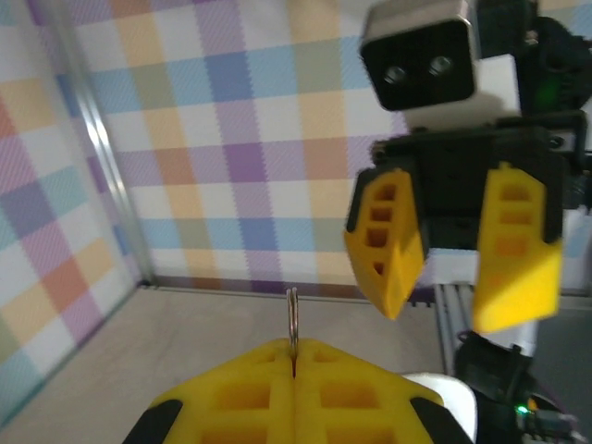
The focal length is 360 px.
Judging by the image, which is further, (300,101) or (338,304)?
(338,304)

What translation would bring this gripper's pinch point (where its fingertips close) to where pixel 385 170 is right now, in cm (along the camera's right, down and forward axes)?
(4.4, -6.0, 8.1)

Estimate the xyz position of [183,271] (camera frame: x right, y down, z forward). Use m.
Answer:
(-0.287, 0.129, 0.973)

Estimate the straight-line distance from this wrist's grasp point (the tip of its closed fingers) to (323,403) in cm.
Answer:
2.1

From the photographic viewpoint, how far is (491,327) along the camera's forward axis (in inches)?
4.89

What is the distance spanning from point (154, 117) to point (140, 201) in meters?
0.223

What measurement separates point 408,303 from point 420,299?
0.165ft

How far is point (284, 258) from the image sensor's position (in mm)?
873

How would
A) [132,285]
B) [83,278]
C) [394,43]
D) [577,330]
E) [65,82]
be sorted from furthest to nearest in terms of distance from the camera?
[132,285] > [83,278] > [65,82] > [577,330] > [394,43]

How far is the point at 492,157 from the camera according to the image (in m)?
0.155

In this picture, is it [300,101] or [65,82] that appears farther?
[65,82]

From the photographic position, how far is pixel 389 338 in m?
0.677

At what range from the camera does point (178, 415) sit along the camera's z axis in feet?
0.197

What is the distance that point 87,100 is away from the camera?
30.59 inches

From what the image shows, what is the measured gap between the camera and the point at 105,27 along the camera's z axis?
0.714m

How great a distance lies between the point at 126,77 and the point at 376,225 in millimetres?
773

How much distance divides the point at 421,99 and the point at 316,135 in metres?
0.571

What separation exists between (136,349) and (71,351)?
158 mm

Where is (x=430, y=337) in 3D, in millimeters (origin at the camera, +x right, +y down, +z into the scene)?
(258, 210, 666)

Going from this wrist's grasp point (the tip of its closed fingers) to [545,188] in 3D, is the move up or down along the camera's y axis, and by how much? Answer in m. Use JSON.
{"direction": "up", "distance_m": 0.048}

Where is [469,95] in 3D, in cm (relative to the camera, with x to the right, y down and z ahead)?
(7.5, -5.4, 15.2)

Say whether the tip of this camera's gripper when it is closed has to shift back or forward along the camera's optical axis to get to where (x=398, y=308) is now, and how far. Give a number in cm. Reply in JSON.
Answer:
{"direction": "forward", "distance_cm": 5.7}

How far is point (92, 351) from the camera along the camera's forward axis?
0.746 metres

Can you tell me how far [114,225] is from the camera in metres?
0.892

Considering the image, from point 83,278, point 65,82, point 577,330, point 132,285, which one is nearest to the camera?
point 577,330

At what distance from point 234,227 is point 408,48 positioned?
753 millimetres
